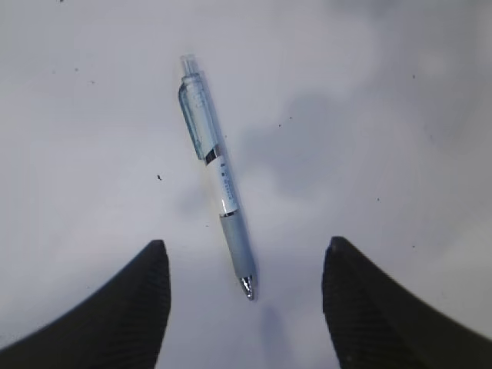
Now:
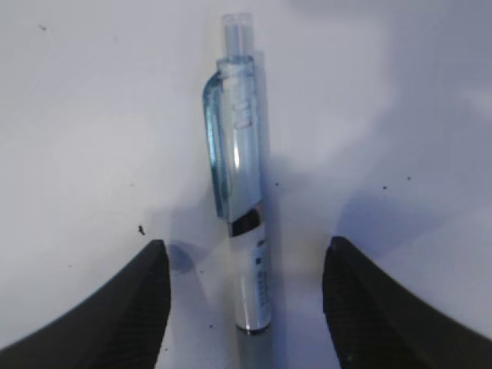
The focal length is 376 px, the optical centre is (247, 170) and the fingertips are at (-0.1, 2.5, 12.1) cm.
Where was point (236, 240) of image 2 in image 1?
[209, 165]
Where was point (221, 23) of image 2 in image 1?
[180, 60]
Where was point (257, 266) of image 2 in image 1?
[222, 177]
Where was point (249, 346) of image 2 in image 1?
[228, 224]
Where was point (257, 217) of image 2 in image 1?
[217, 151]
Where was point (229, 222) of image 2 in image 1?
[204, 158]
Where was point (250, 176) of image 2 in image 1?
[210, 132]
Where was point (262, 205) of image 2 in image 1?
[219, 146]
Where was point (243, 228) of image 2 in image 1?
[211, 158]
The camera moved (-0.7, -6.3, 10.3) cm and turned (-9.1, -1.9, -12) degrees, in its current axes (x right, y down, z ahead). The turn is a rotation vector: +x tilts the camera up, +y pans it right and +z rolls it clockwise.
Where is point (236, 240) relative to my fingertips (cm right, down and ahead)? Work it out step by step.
In image 1: (209, 165)
Lens distortion: small
Without the rotation = (209, 165) rotated by (9.1, 1.9, 12) degrees = (229, 99)
Parallax in y = 99 - 240 = -141 px
Pixels from centre = 99 - 170 = -71 px
Depth = (focal length * move down - pixels from centre * move ahead) / parallax = (376 * (-6.3) - (-71) * 10.3) / (-141) = (-2368.8 - (-731.3)) / (-141) = -1637.5 / (-141) = 11.6 cm
Right of the camera = (x - centre x) * depth / focal length = (236 - 247) * 11.6 / 376 = -0.3 cm
Down from the camera = (y - centre y) * depth / focal length = (240 - 170) * 11.6 / 376 = 2.2 cm
From the fingertips = (right, down, depth) - fingertips = (-0.3, 2.2, 11.6) - (-0.1, 2.5, 12.1) = (-0.2, -0.3, -0.5) cm
Between the fingers? yes
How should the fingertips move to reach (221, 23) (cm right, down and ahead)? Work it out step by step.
In image 1: (180, 60)
Lens distortion: too large to triangulate
Estimated depth ~ 11.2 cm
Right of the camera = (x - centre x) * depth / focal length = (221 - 247) * 11.2 / 376 = -0.8 cm
Down from the camera = (y - centre y) * depth / focal length = (23 - 170) * 11.2 / 376 = -4.4 cm
From the fingertips = (right, down, depth) - fingertips = (-0.8, -4.4, 11.2) - (-0.1, 2.5, 12.1) = (-0.7, -6.9, -0.9) cm
Between the fingers? no
